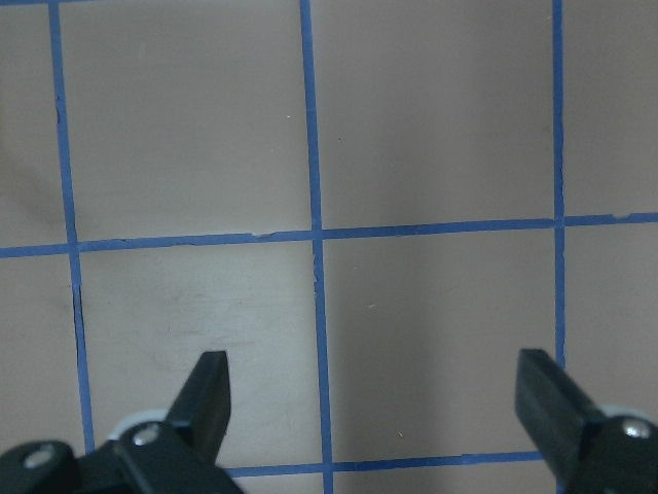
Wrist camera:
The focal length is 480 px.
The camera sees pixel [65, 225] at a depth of 47 cm.
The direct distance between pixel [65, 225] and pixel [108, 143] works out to 9 cm.
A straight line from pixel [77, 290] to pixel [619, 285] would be 54 cm long.
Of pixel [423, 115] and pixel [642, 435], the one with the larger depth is pixel [423, 115].
